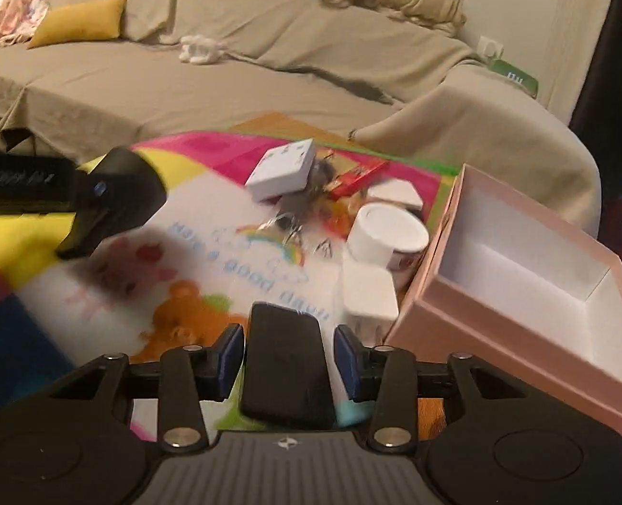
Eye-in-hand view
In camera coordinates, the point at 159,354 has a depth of 16.6 centimetres.
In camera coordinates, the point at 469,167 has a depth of 29.7 centimetres.
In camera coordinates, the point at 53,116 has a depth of 70.2 centimetres.
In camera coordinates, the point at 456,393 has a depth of 7.4 centimetres.
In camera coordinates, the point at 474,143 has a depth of 40.8 centimetres.
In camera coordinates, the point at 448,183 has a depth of 41.9 centimetres.
